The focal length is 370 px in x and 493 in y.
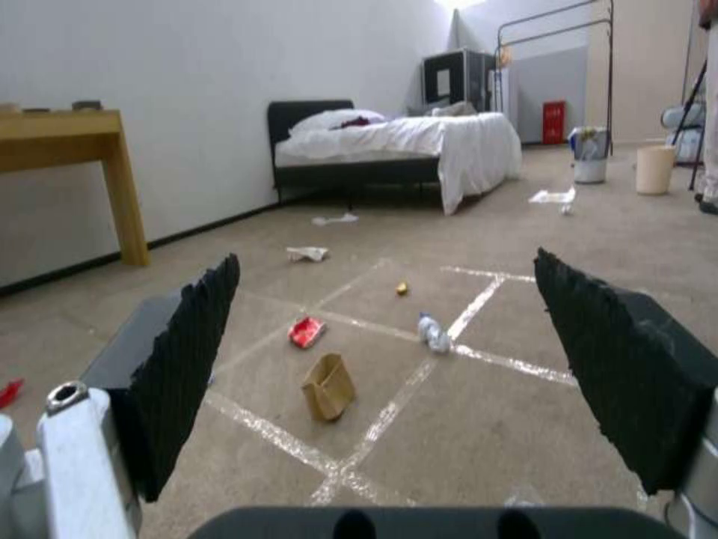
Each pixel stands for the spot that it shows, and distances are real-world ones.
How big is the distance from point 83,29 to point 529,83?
241.89 inches

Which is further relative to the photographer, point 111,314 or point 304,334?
point 111,314

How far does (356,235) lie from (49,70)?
2.12 m

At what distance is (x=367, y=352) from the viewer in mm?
1190

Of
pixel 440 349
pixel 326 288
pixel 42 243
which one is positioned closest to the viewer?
pixel 440 349

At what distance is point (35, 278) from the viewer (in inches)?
92.20

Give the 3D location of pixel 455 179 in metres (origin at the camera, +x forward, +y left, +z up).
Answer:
(2.636, -0.691, 0.482)

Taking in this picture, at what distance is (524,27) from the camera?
19.870ft

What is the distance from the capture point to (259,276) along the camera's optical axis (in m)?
2.01

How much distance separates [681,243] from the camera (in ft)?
5.56

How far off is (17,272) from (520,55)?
268.37 inches

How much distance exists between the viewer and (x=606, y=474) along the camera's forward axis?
27.67 inches

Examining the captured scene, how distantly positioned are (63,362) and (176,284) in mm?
699

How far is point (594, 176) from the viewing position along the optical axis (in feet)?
10.04

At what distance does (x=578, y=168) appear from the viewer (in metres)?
3.15

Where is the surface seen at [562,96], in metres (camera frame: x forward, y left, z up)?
(5.939, -3.313, 2.108)

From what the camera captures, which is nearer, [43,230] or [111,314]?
[111,314]

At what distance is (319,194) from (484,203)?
1873 millimetres

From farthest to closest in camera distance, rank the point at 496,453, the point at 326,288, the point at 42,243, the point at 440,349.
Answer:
the point at 42,243
the point at 326,288
the point at 440,349
the point at 496,453

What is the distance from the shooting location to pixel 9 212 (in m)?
2.24

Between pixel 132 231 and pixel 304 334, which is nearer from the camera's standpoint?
pixel 304 334

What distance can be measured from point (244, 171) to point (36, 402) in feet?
8.40

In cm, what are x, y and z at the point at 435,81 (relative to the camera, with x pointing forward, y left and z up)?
(591.8, -122.5, 227.7)
